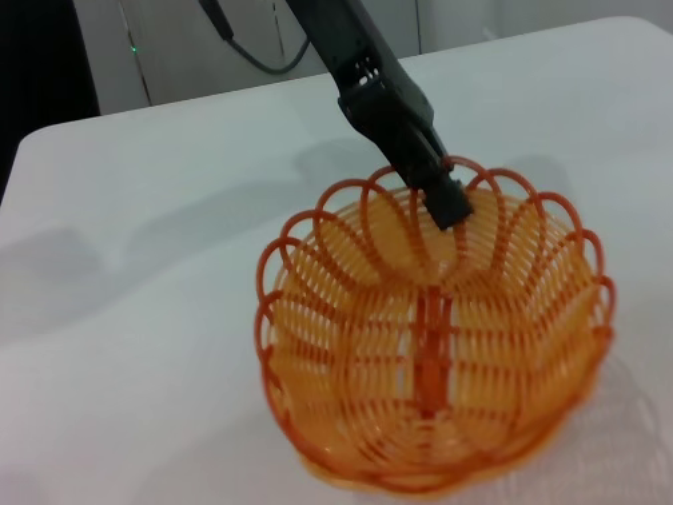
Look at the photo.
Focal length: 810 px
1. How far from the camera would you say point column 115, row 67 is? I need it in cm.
190.2 cm
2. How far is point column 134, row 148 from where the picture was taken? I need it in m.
0.688 m
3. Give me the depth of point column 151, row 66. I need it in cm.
194.4 cm
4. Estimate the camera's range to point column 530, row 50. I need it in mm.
782 mm
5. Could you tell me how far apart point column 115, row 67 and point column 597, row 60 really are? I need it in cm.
140.8 cm
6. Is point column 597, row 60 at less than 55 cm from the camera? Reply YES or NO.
NO
